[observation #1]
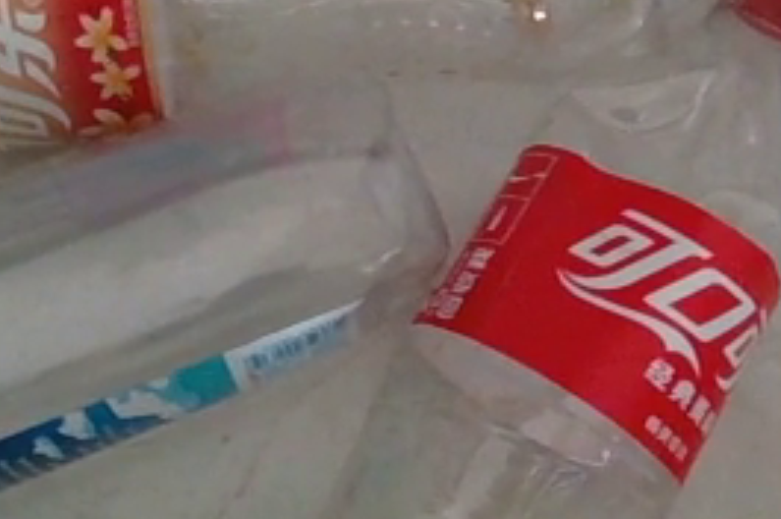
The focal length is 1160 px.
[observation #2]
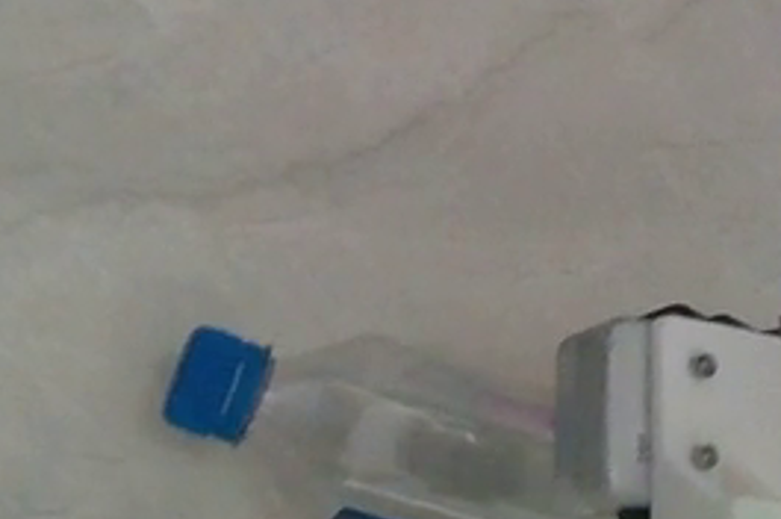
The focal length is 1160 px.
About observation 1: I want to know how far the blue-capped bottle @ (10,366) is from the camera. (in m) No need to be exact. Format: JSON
{"result_m": 0.21}
